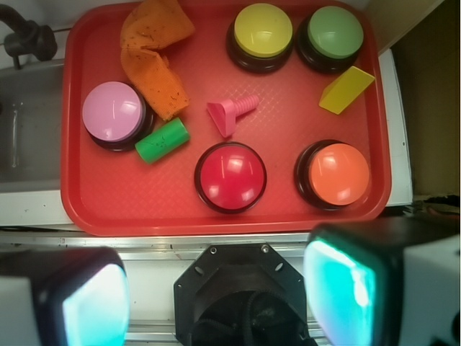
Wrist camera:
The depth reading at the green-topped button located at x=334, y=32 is 11 inches.
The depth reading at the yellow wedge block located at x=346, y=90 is 11 inches.
